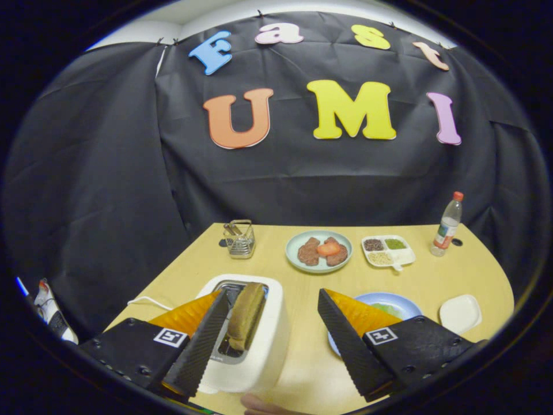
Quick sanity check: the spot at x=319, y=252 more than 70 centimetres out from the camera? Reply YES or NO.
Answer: NO
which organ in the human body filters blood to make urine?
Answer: the kidneys
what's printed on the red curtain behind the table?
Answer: the curtain is black, not red, with colorful letters on it
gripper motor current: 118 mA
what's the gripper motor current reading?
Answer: the gripper motor current is 118 mA.
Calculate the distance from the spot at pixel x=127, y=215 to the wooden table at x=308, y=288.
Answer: Approx. 76 centimetres
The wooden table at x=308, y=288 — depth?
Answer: Approx. 41 centimetres
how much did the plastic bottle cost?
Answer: can't tell from the photo
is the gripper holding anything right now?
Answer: no, its two jaws are open with nothing gripped between them.
